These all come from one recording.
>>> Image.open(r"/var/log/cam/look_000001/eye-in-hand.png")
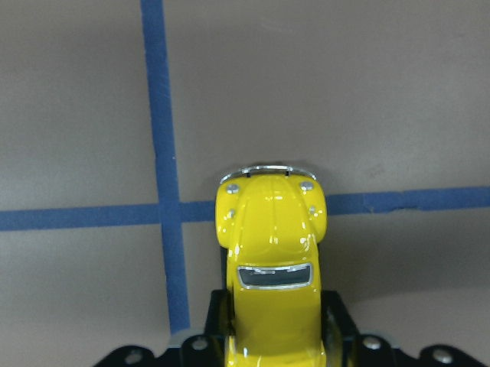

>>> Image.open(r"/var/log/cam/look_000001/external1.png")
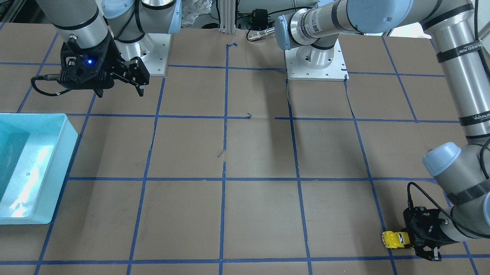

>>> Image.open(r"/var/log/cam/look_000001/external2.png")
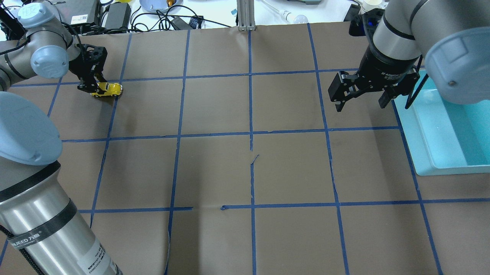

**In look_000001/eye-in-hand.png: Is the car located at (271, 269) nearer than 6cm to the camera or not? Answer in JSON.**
{"result": false}

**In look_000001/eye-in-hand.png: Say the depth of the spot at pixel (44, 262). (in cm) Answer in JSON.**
{"result_cm": 17}

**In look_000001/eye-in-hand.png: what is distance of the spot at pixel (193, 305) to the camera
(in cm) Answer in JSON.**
{"result_cm": 18}

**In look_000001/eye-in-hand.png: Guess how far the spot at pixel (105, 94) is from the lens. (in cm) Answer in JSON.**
{"result_cm": 16}

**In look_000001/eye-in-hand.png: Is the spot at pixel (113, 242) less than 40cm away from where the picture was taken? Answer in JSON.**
{"result": true}

